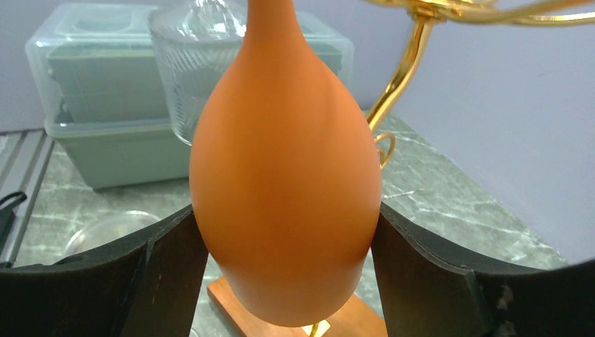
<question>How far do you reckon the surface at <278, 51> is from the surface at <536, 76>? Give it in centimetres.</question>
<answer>54.4 centimetres</answer>
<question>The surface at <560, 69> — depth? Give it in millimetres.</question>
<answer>437 millimetres</answer>
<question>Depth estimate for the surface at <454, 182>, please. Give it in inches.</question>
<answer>22.4 inches</answer>
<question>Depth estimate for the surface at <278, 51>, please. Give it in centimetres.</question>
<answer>8.1 centimetres</answer>
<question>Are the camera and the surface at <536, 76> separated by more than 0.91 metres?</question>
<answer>No</answer>
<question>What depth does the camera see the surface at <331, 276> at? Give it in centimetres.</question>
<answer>10.8 centimetres</answer>
